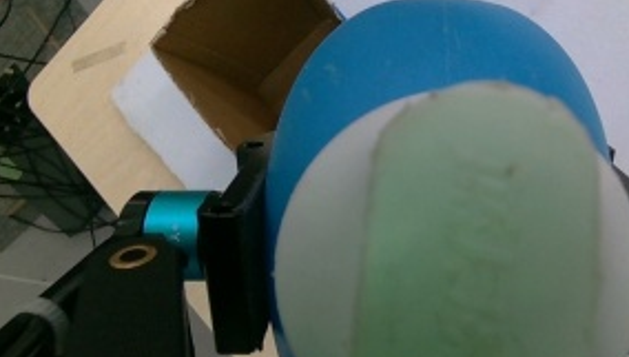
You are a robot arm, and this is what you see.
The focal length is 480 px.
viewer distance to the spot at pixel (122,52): 528mm
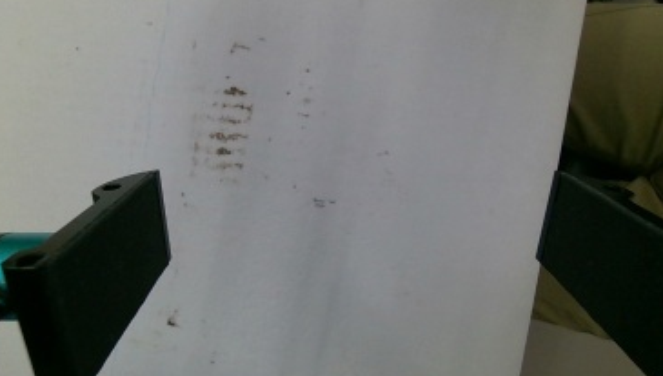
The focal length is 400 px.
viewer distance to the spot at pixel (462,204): 287mm
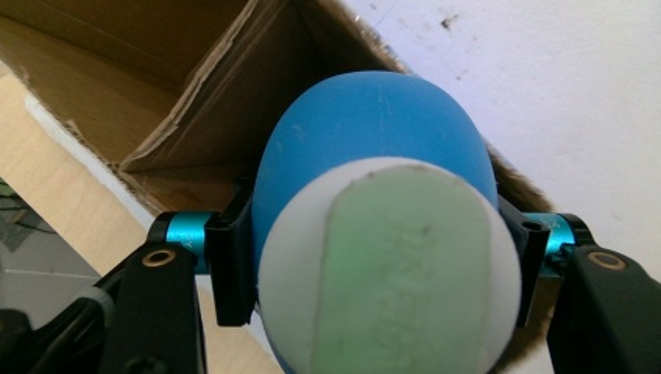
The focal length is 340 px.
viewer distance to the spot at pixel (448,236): 60mm
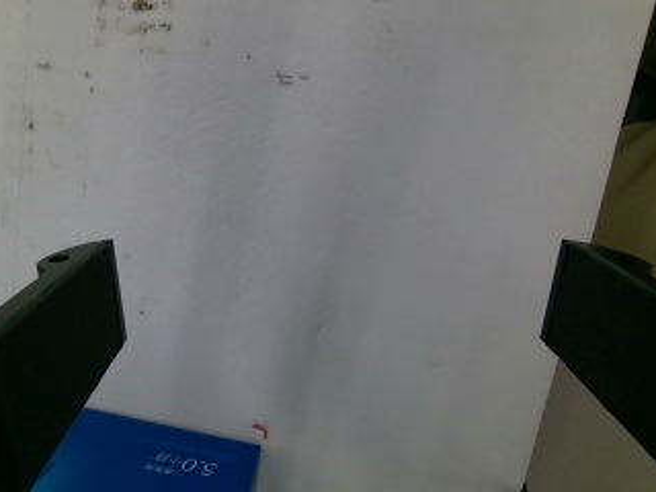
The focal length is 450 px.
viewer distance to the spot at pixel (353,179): 228mm
